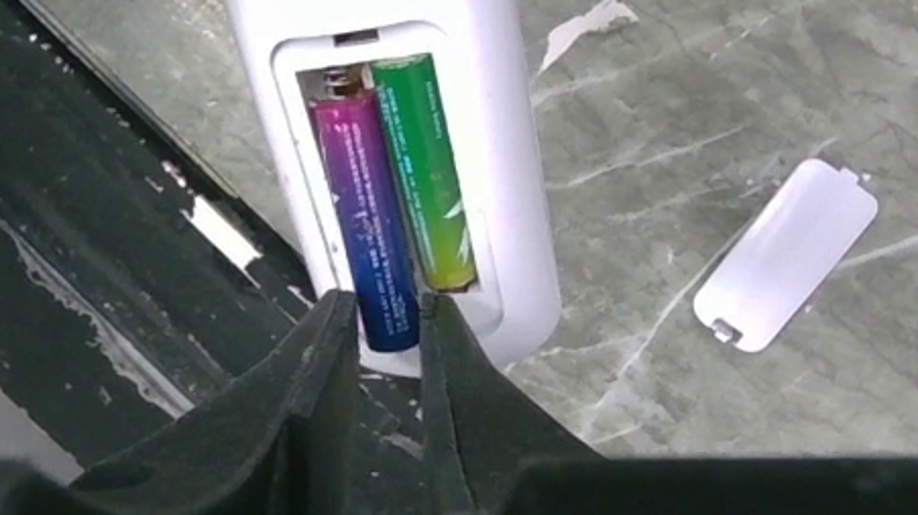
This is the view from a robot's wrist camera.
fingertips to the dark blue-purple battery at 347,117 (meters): 0.034
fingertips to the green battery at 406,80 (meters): 0.039
